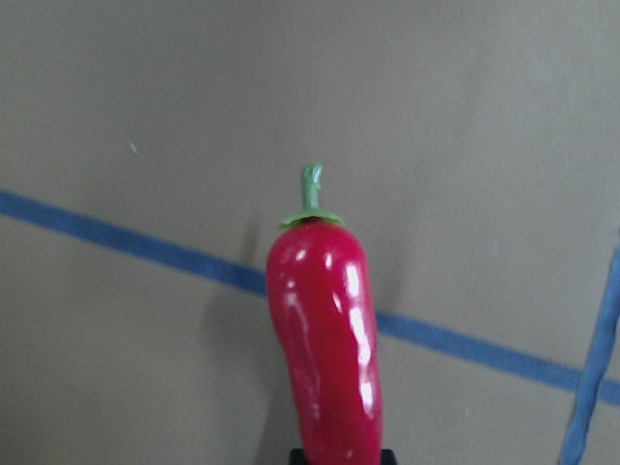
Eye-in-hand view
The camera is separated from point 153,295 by 7.5 inches.
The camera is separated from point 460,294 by 7.5 inches.
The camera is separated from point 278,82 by 7.5 inches.
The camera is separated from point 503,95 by 7.5 inches.
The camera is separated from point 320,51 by 7.5 inches.
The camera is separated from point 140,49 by 7.5 inches.
